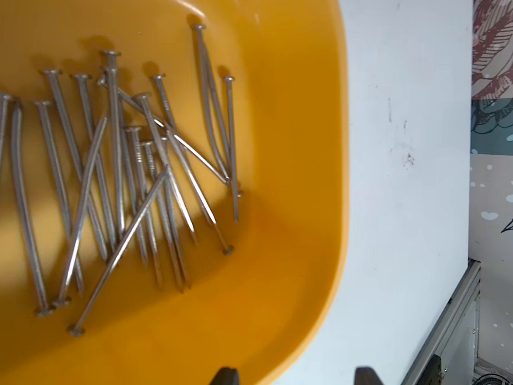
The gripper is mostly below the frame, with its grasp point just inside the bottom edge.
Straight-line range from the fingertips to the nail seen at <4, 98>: 13.0 cm.
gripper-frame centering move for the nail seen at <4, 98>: Left 9.9 cm and up 7.2 cm.
